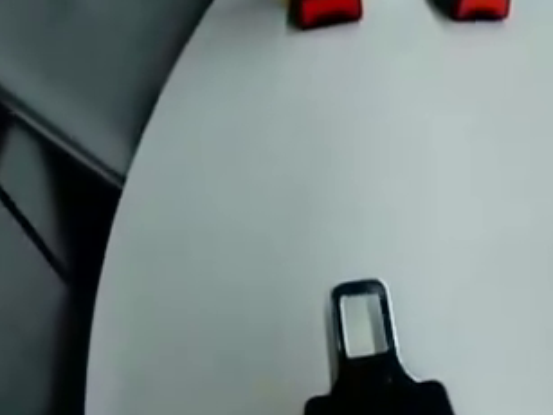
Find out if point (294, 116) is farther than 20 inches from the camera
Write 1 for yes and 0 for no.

0

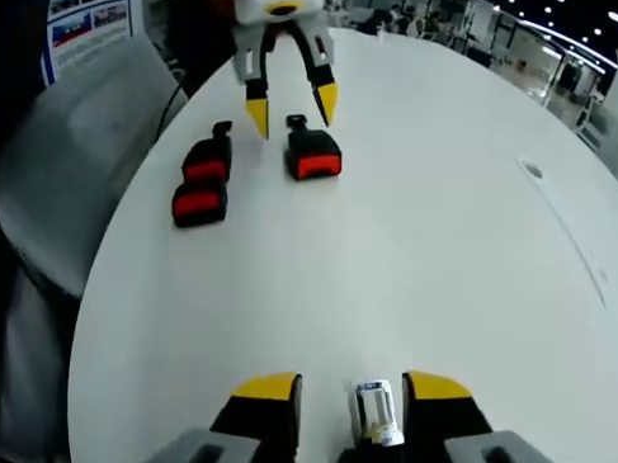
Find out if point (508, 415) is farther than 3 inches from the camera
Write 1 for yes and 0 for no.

1

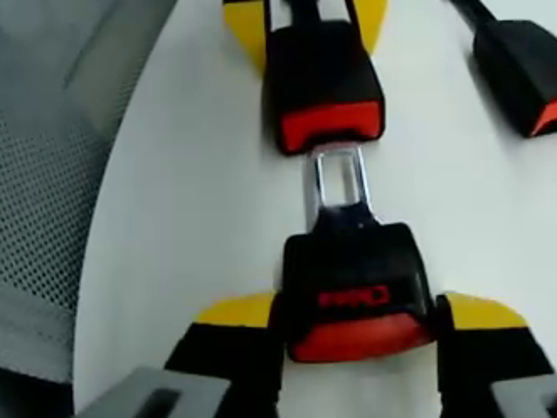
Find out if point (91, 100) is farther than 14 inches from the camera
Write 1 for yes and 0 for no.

0

